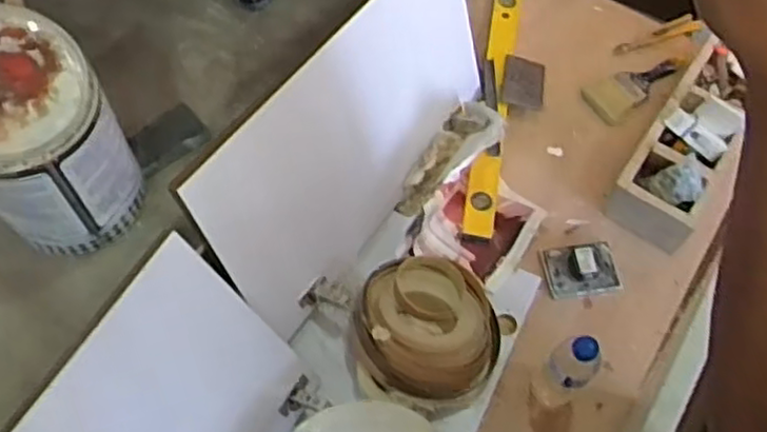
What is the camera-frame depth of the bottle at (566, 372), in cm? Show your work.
Opposite edges: (536, 401), (597, 340)
Actual span across the view ≈ 12.0 cm
Apparent span = √((597 − 536)² + (401 − 340)²) = 86 px
Focal length ≈ 740 px
Depth = focal length × actual span / apparent span = 740 × 12.0 / 86 = 103.3 cm
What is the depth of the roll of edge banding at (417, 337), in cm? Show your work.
Opposite edges: (352, 326), (498, 326)
Actual span across the view ≈ 21.3 cm
Apparent span = 498 − 352 = 146 px
Depth = focal length × actual span / apparent span = 740 × 21.3 / 146 = 108.0 cm
